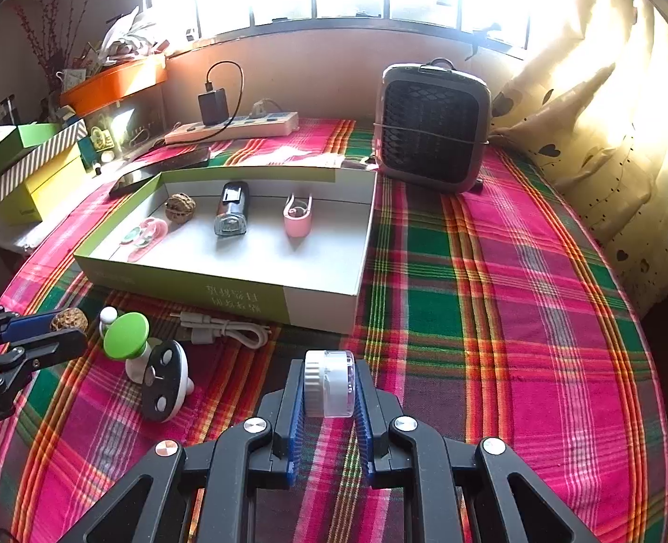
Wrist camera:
Q1. Next, the distance between point (x=338, y=231) and point (x=118, y=337).
a) 53 millimeters
b) 97 millimeters
c) 29 millimeters
d) 179 millimeters
A1. d

Q2. What's the camera's distance to point (x=447, y=359)?
a) 155 millimeters
b) 92 millimeters
A2. a

Q3. What is the depth value of point (x=205, y=165)?
a) 354 millimeters
b) 183 millimeters
A3. a

Q4. For this image, determine the depth of point (x=215, y=246).
a) 227 millimeters
b) 106 millimeters
c) 50 millimeters
A4. a

Q5. Find the depth of point (x=311, y=282).
a) 122 millimeters
b) 196 millimeters
A5. b

